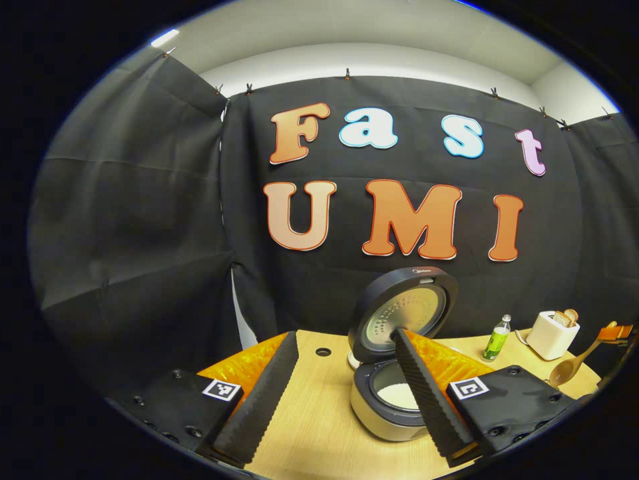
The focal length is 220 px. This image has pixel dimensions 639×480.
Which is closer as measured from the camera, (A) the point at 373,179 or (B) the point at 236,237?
(A) the point at 373,179

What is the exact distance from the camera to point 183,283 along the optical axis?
684 millimetres

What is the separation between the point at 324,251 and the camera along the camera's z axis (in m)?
0.858

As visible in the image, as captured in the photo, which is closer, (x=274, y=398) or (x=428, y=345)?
(x=274, y=398)

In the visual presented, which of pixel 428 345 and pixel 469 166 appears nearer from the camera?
pixel 428 345

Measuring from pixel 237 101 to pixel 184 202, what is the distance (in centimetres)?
72.8

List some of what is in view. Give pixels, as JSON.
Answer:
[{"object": "rice cooker", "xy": [383, 417]}, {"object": "wooden spoon", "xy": [572, 367]}]

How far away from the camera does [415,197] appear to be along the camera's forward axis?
2.359ft

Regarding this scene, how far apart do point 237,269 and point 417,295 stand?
0.888 metres

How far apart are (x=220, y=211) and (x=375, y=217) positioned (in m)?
0.730

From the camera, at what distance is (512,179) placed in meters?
0.587

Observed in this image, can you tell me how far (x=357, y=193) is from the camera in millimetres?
782

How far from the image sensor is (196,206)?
795 millimetres

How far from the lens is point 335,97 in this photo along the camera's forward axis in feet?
2.506

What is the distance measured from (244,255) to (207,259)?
0.208 meters

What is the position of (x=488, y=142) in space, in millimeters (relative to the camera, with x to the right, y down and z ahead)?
(708, -489, 600)

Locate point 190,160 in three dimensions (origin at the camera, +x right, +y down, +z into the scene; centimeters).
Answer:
(-56.2, -38.0, 72.6)

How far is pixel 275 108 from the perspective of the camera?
0.846 metres
